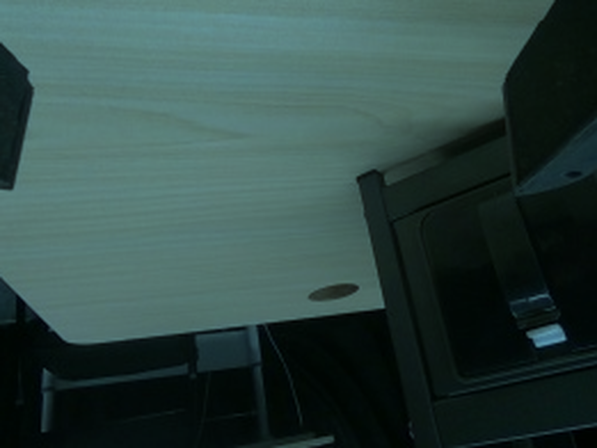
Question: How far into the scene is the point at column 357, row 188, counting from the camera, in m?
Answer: It's roughly 0.34 m from the lens.

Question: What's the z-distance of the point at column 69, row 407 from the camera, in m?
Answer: Roughly 1.94 m.

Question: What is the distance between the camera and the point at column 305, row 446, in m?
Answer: Close to 1.74 m.

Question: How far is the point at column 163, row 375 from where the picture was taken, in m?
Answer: Roughly 2.02 m.

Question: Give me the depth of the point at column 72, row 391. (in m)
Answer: Estimated at 1.96 m.

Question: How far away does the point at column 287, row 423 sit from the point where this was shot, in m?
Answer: 2.18 m or so.

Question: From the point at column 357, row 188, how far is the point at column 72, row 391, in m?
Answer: Estimated: 1.98 m.

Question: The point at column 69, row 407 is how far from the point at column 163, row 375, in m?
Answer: It's about 0.36 m.

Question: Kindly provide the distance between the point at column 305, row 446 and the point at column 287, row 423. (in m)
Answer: ~0.45 m

